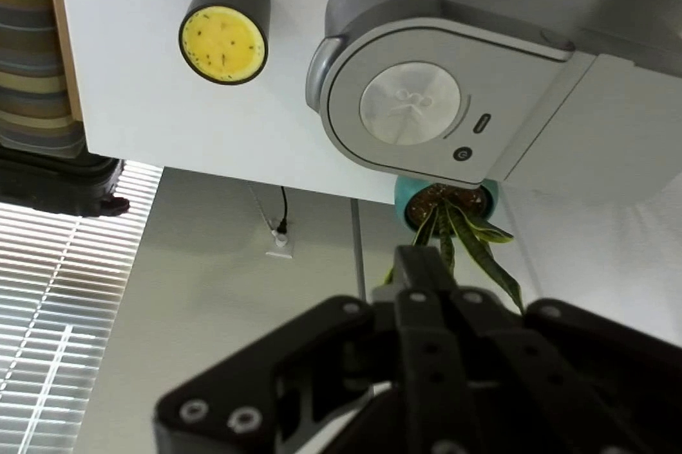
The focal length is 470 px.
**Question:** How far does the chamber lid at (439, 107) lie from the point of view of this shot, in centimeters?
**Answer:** 29.2 centimeters

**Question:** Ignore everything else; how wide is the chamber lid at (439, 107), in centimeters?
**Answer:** 6.2 centimeters

